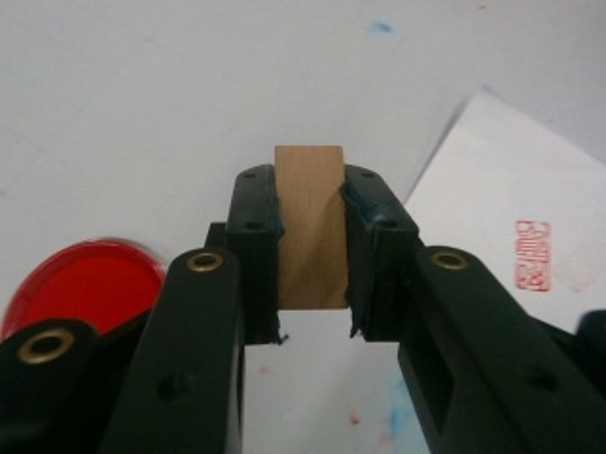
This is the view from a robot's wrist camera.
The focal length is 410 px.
- the red stamp at (533,231) grip opening: 15 mm.
- the round red disc at (95,284) z-depth: 179 mm.
- the red stamp at (533,231) max extent: 32 mm.
- the wooden block at (309,167)–the red stamp at (533,231) distance: 140 mm.
- proximity winner the wooden block at (309,167) vs the red stamp at (533,231): The wooden block.
